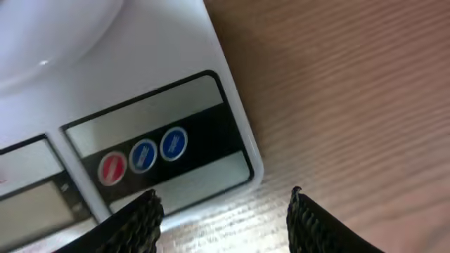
### up or down in the cam view to aim at the white scale seen at (124, 124)
Reply in plain English.
In the camera picture, the vertical way to aim at the white scale seen at (124, 124) is up.

